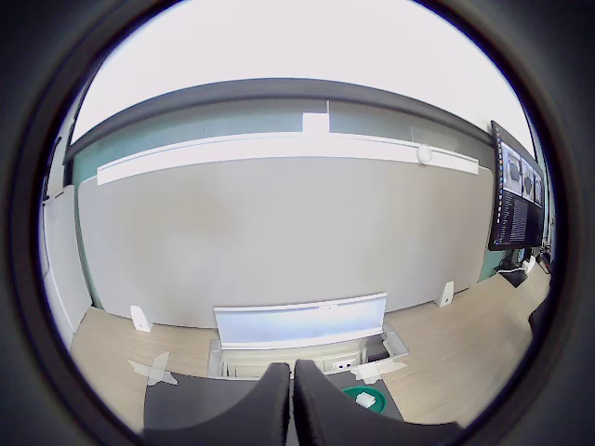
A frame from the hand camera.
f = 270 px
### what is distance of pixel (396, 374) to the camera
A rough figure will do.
around 0.33 metres

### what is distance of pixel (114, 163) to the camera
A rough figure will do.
around 0.31 metres

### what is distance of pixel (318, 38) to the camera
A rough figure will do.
around 0.30 metres

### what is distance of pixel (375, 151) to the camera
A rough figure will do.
around 0.38 metres

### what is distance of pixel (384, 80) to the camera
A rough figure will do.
around 0.35 metres

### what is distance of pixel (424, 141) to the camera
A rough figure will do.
around 0.40 metres

